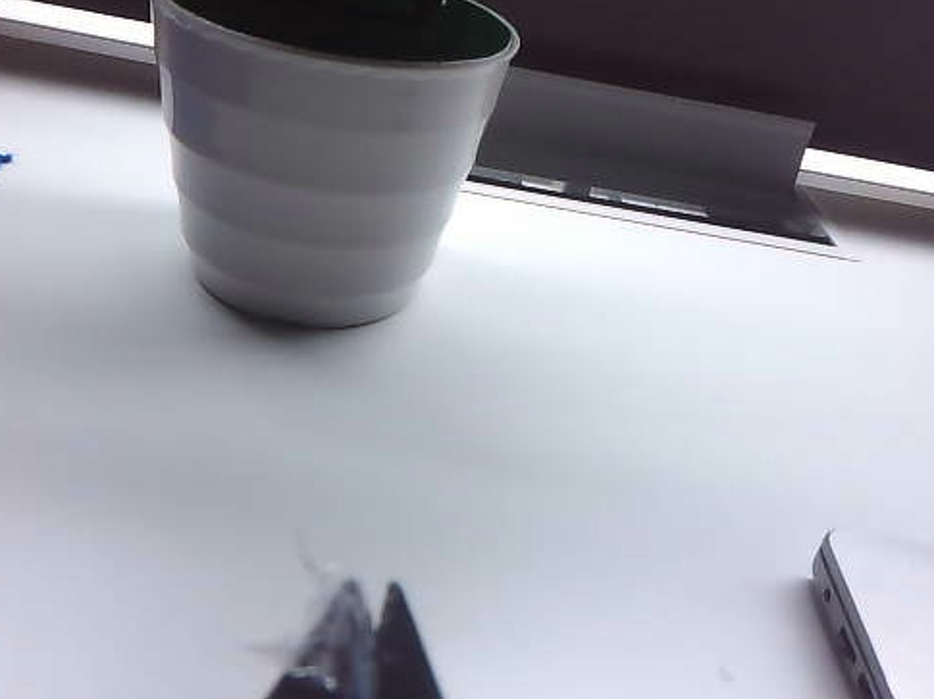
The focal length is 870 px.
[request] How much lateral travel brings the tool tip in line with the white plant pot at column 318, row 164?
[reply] Approximately 5 centimeters to the left.
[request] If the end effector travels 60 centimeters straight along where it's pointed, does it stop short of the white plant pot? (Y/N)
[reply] N.
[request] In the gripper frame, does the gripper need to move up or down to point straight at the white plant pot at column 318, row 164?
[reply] Move the gripper down.
